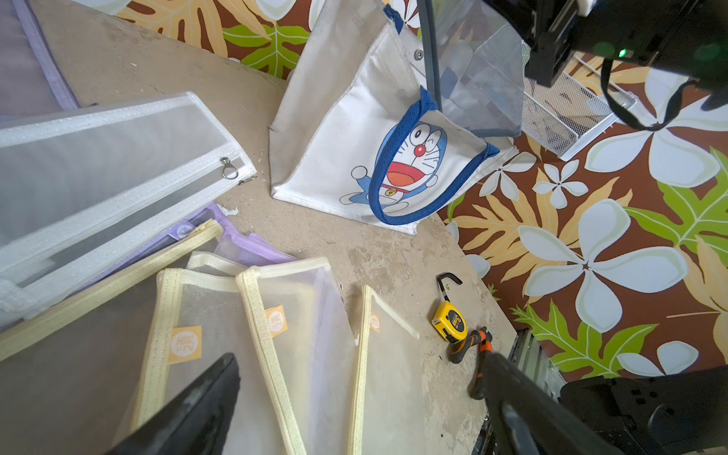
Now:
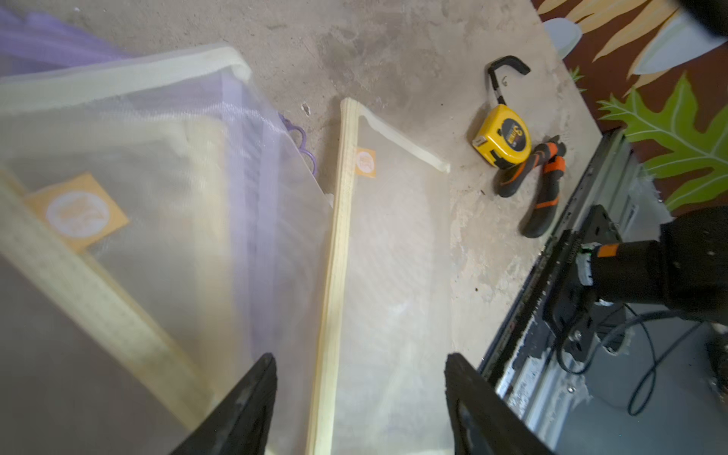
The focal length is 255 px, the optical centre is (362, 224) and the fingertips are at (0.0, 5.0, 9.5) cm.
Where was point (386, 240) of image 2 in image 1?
[383, 376]
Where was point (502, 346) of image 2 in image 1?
out of view
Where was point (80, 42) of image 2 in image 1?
[273, 249]
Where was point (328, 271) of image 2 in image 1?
[356, 385]
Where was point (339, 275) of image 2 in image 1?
[362, 390]
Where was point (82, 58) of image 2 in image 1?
[275, 256]
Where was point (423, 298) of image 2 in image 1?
[405, 432]
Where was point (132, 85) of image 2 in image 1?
[292, 270]
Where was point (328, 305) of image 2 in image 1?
[356, 412]
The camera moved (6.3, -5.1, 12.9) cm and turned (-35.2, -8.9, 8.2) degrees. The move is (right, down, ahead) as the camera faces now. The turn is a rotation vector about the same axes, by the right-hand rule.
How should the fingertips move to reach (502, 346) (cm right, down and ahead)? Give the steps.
Same point in image 1: out of view, so can't triangulate
Estimated depth ~ 24.2 cm
Right of the camera ~ 13.3 cm
Down from the camera ~ 10.8 cm
Offset = (right, down, depth) - fingertips = (13.3, 10.8, 24.2) - (0.0, 5.0, 9.5) = (13.3, 5.8, 14.7) cm
Between the fingers? no
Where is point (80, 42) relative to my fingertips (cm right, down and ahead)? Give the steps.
Same point in image 1: (273, 249)
Lens distortion: small
With the camera's turn undone = (273, 249) rotated by (35.2, 8.9, -8.2) degrees = (301, 94)
Shift in x = 301 - 80 = 221 px
Pixels from centre = 301 - 362 = -61 px
Depth = (focal length * move right - pixels from centre * move ahead) / shift = (255 * 6.3 - (-61) * 12.9) / 221 = (1606.5 - (-786.9)) / 221 = 2393.4 / 221 = 10.8 cm
Right of the camera ~ -12.0 cm
Down from the camera ~ -7.2 cm
Offset = (right, down, depth) - fingertips = (-12.0, -7.2, 10.8) - (0.0, 5.0, 9.5) = (-12.0, -12.2, 1.3) cm
Between the fingers? no
